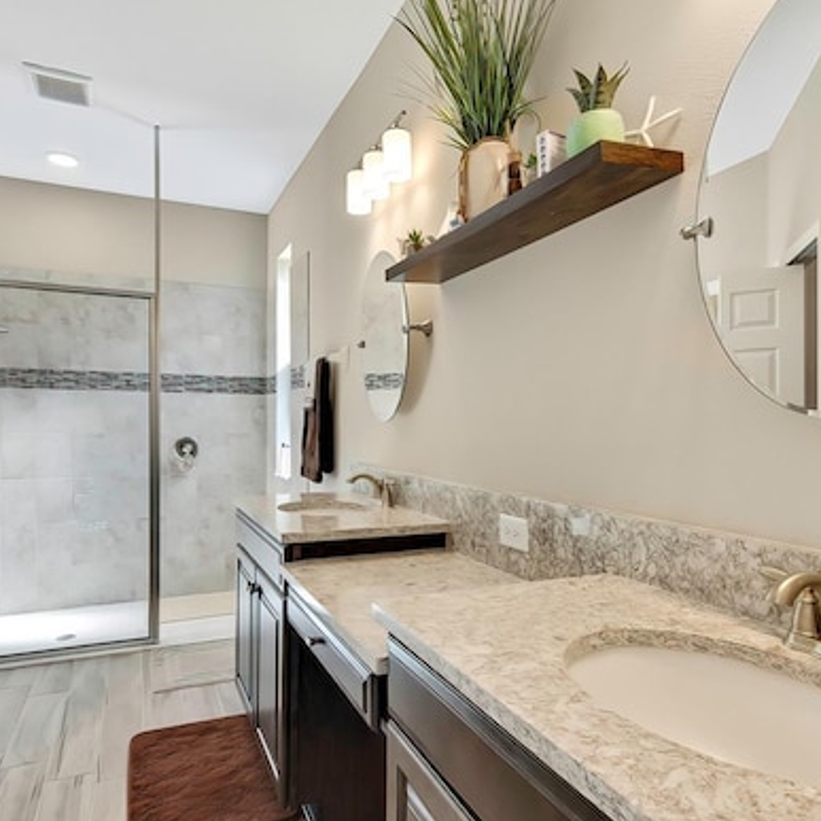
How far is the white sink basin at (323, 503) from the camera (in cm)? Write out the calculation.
Opposite edges: (276, 507), (368, 504)
True size ≈ 36.3 cm
Apparent size = √((368 - 276)² + (507 - 504)²) = 92 px
Focal length ≈ 580 px
Depth = focal length × true size / apparent size = 580 × 36.3 / 92 = 228.8 cm
